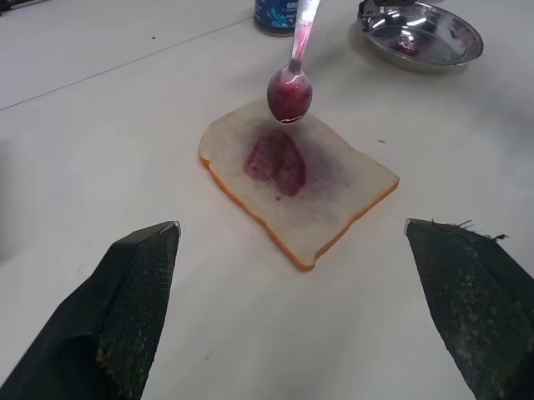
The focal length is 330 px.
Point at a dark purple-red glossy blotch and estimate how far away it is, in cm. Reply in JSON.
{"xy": [276, 162], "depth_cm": 24.1}
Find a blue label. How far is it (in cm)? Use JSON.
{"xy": [276, 16], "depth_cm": 34.2}
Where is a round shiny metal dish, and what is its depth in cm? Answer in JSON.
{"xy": [421, 32], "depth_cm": 39.2}
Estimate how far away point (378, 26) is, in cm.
38.8
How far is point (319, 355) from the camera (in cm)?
17.1
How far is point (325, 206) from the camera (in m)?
0.223
